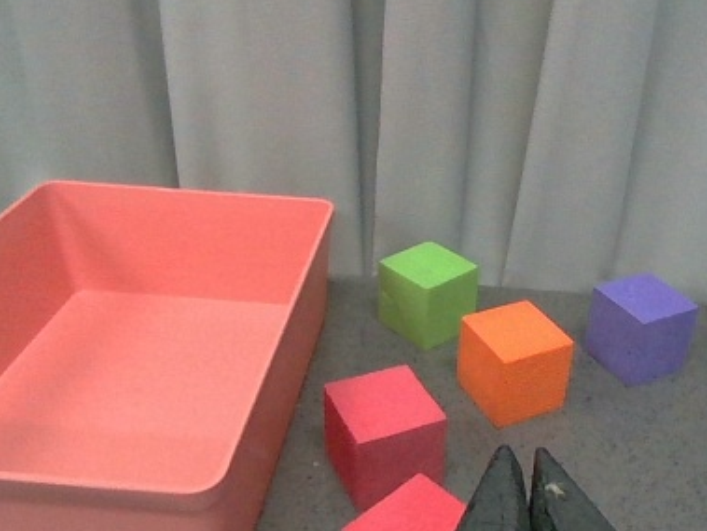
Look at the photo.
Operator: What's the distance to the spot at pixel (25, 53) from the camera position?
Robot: 66.4 cm.
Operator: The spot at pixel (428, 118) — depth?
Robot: 63.1 cm.
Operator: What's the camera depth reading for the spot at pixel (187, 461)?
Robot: 50.0 cm.
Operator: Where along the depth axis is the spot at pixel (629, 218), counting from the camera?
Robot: 66.3 cm.
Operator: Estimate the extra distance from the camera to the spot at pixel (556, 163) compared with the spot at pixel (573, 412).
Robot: 8.8 cm.
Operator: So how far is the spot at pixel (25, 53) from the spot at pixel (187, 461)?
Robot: 37.9 cm.
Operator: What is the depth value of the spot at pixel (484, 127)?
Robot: 65.4 cm.
